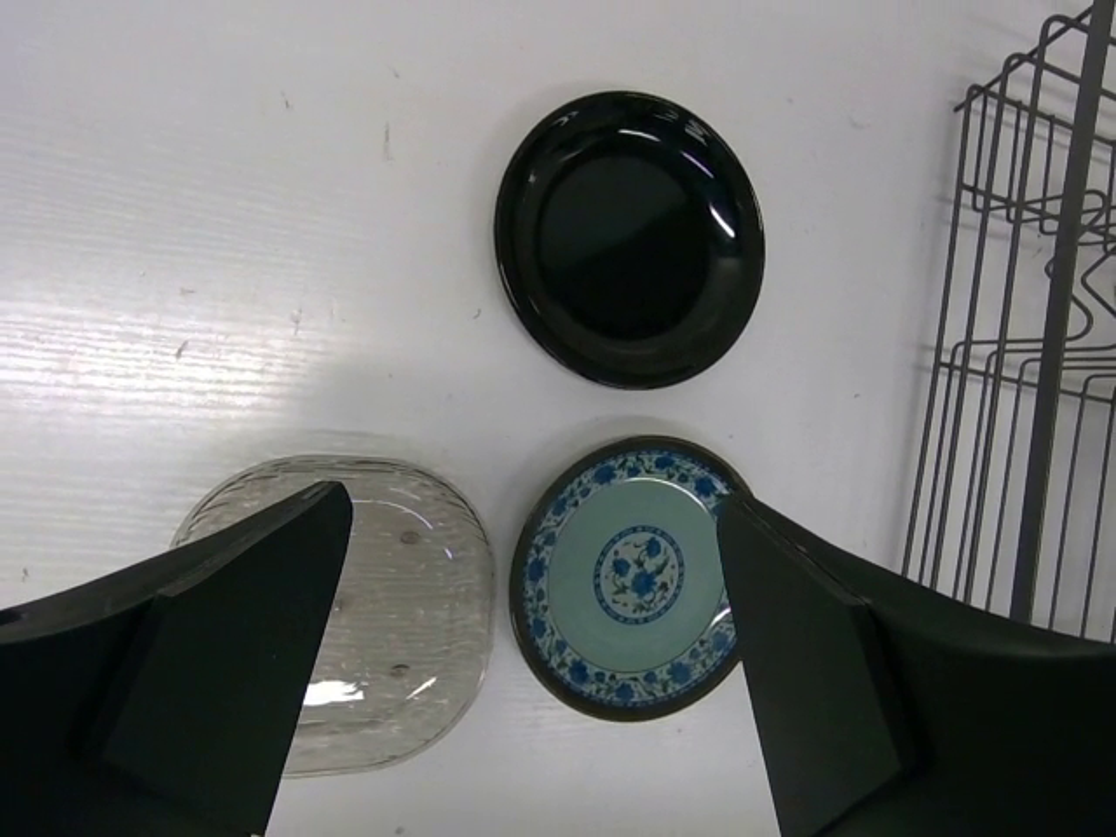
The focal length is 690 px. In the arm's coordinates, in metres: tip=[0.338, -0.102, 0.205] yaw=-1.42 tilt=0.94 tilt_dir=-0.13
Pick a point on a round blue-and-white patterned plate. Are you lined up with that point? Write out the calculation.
Round blue-and-white patterned plate: at (621, 618)
Going straight down, the gripper lands at: (408, 459)
Offset right in the image ~ 0.112 m
Offset up in the image ~ -0.087 m
Image right, in the arm's axes = (cos(yaw), sin(yaw)) = (cos(-1.42), sin(-1.42)) = (0.150, -0.989)
Image up, in the arm's axes = (-sin(yaw), cos(yaw)) = (0.989, 0.150)
Move = offset right * image right + offset up * image up = 0.112 * (0.150, -0.989) + (-0.087) * (0.989, 0.150) = (-0.069, -0.124) m
New position = tip + move = (0.338, -0.102) + (-0.069, -0.124) = (0.269, -0.226) m
Distance to move = sqrt((-0.069)**2 + (-0.124)**2) = 0.142 m
Lined up (within 0.02 m)? 0.142 >= 0.02, so no
